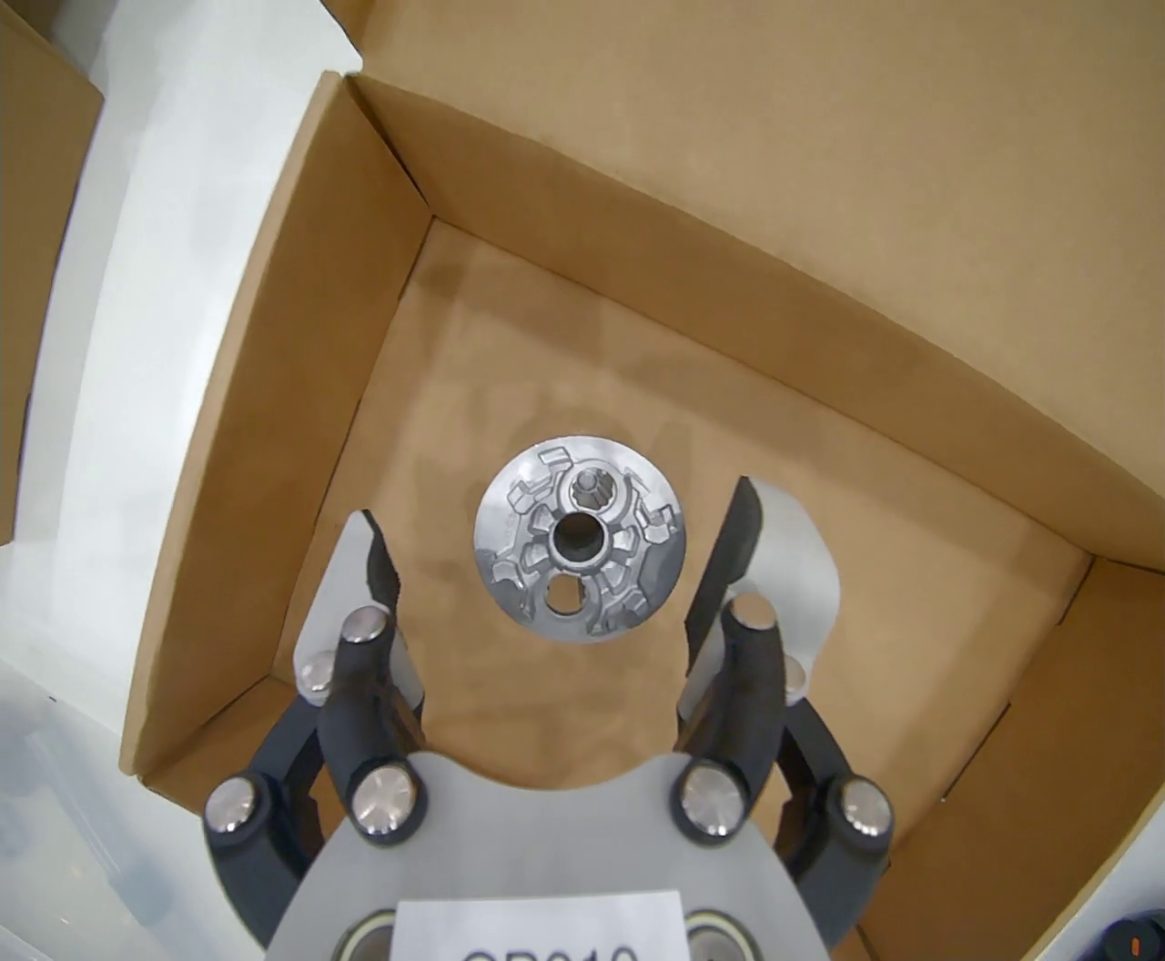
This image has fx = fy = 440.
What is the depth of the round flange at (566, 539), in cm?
11.3
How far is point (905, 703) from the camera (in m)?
0.179
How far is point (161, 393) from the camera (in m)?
0.177
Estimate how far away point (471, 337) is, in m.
0.165
